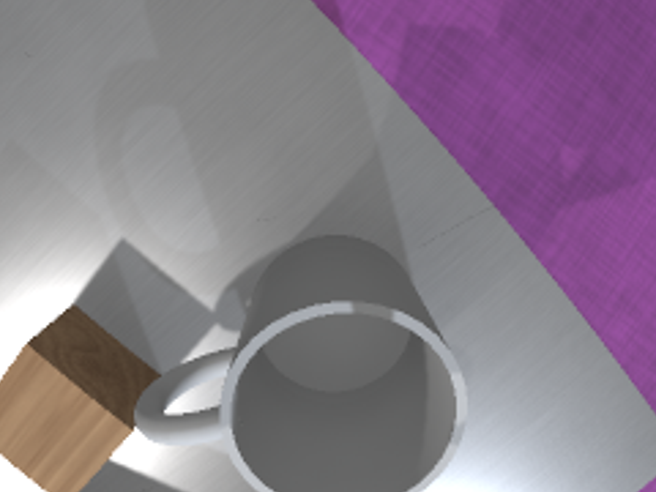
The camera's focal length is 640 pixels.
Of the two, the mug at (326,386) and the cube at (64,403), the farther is the mug.
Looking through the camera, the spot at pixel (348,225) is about 24.7 centimeters away.
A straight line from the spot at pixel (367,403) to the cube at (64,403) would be 11.2 centimeters long.
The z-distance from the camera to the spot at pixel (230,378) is 16.6 centimeters.
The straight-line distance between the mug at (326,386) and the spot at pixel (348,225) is 6.6 centimeters.
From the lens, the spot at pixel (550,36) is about 23.3 centimeters away.
